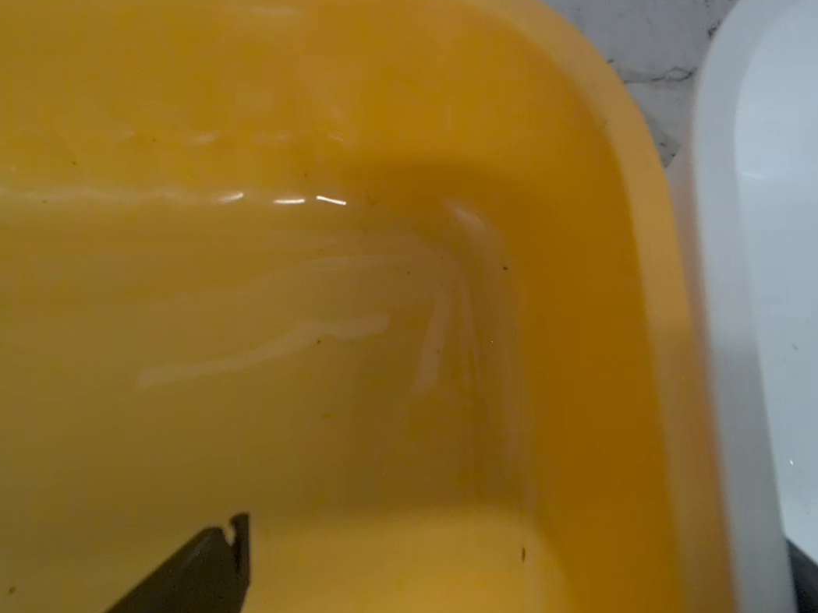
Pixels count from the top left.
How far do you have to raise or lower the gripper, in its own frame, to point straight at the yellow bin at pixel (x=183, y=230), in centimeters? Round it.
3 cm up
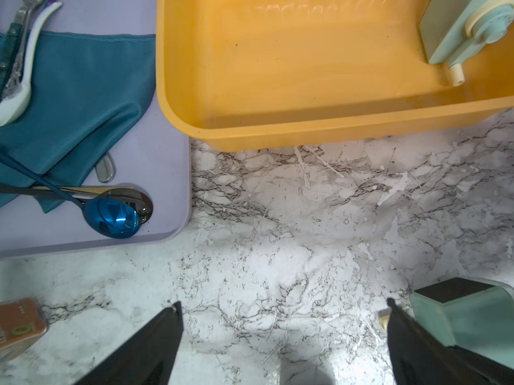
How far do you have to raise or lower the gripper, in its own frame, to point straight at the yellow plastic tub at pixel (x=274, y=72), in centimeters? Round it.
9 cm up
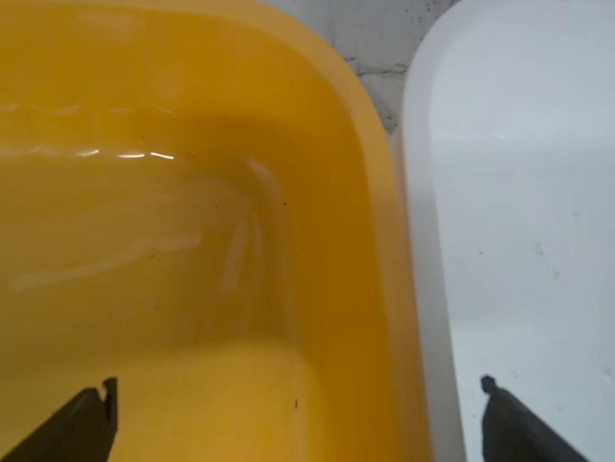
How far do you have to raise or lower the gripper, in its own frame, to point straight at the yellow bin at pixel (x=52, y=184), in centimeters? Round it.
2 cm up
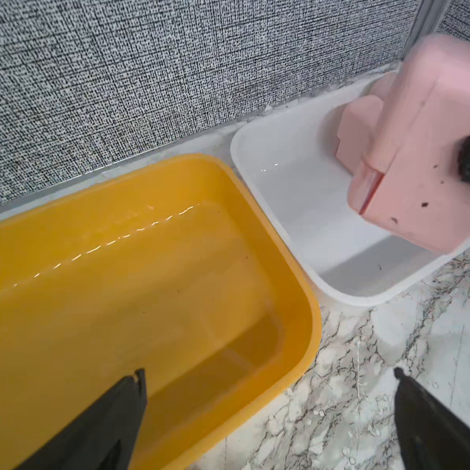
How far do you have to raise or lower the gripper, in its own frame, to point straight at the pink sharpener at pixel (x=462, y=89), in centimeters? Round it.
9 cm up
